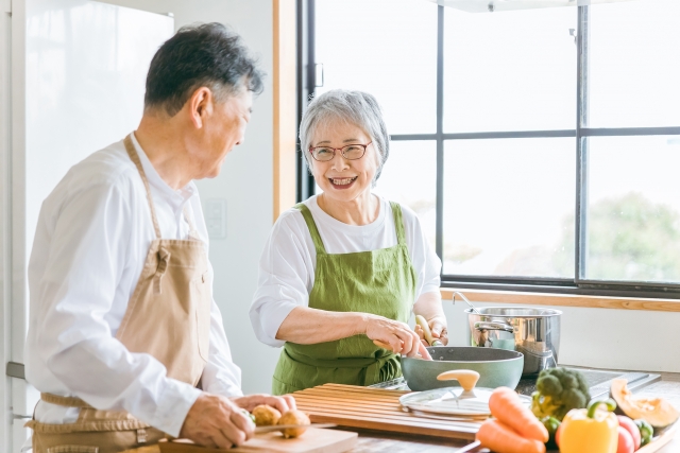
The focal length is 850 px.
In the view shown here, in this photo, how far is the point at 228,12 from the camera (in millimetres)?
3455

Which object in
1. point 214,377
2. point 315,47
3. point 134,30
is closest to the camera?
point 214,377

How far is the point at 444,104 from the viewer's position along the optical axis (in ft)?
10.5

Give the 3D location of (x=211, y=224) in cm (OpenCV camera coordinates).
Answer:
(-53, -1, 352)

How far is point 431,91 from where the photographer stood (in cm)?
325

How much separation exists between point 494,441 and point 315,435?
0.95ft

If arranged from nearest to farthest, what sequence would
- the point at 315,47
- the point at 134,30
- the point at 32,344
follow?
the point at 32,344
the point at 134,30
the point at 315,47

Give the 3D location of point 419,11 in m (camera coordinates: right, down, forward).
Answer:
(0.30, -0.83, 3.25)

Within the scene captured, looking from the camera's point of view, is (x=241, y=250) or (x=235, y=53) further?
(x=241, y=250)

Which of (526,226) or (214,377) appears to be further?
(526,226)

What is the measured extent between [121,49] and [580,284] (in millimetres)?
1775

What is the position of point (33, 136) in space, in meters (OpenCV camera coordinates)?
(-0.93, -0.28, 2.58)

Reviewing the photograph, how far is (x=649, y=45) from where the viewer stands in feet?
9.23

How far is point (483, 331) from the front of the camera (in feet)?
6.52

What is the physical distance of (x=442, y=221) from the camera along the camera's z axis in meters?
3.22

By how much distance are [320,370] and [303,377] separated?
5 cm

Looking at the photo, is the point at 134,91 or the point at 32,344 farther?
the point at 134,91

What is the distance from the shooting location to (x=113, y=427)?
1.41 metres

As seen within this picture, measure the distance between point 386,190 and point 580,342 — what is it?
974mm

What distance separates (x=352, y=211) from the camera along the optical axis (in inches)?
91.2

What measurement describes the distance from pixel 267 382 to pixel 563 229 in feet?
4.28

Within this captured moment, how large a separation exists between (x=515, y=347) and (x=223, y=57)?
972 millimetres

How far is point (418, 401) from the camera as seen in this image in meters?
1.60
